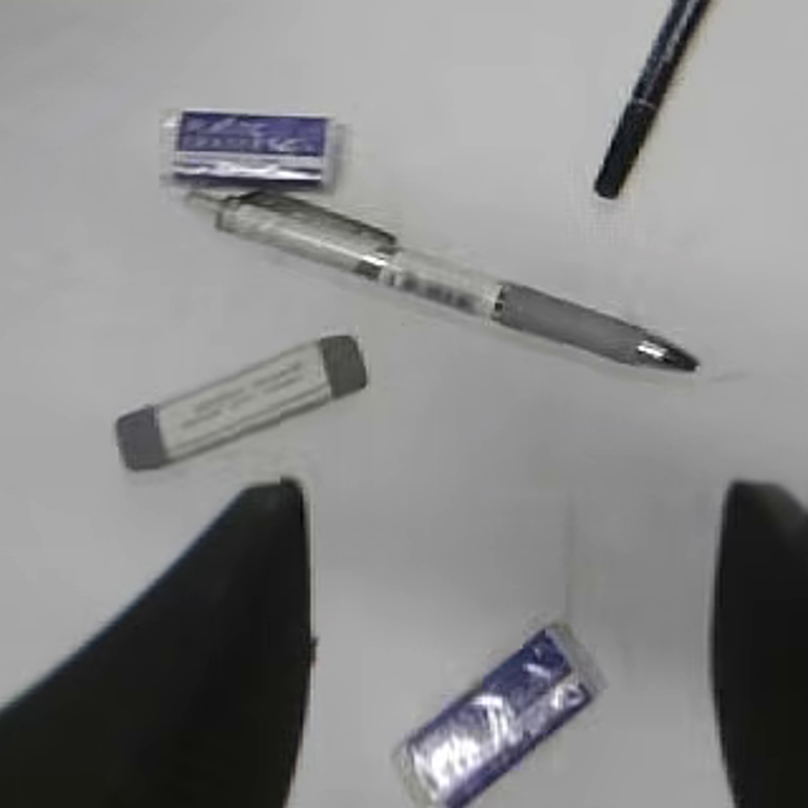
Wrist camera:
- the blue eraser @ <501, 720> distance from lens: 30.4 cm.
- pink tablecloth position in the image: Can't see any pink tablecloth.
